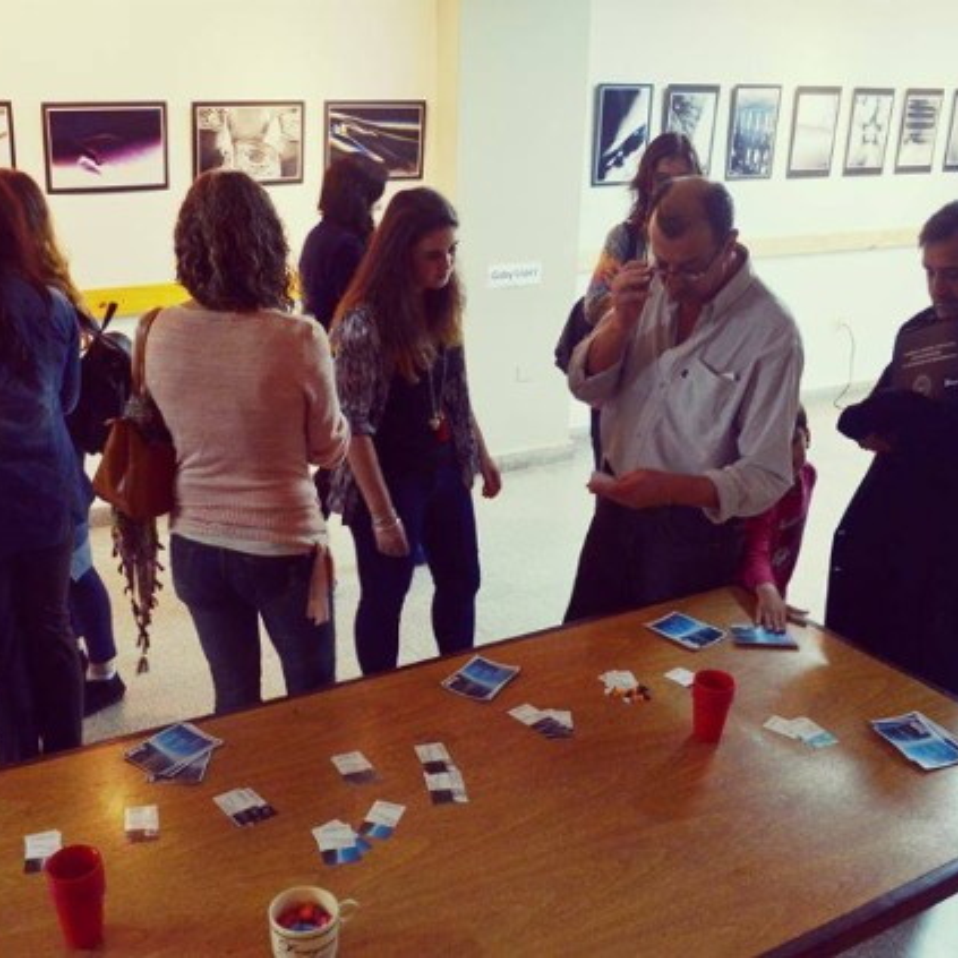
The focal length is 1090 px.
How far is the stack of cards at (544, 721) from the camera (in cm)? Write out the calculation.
Opposite edges: (509, 716), (574, 726)
Real span ≈ 10.9 cm
Span in the image = √((574 - 509)² + (726 - 716)²) = 66 px
Depth = focal length × real span / span in the image = 1090 × 10.9 / 66 = 180.0 cm
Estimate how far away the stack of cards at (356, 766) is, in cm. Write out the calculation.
Opposite edges: (333, 767), (374, 767)
Real span ≈ 6.4 cm
Span in the image = 374 - 333 = 41 px
Depth = focal length × real span / span in the image = 1090 × 6.4 / 41 = 170.1 cm
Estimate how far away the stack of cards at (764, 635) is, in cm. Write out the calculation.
Opposite edges: (729, 634), (795, 640)
Real span ≈ 12.7 cm
Span in the image = √((795 - 729)² + (640 - 634)²) = 66 px
Depth = focal length × real span / span in the image = 1090 × 12.7 / 66 = 209.7 cm
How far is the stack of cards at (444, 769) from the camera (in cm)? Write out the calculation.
Opposite edges: (432, 741), (450, 803)
Real span ≈ 9.9 cm
Span in the image = √((450 - 432)² + (803 - 741)²) = 65 px
Depth = focal length × real span / span in the image = 1090 × 9.9 / 65 = 166.0 cm
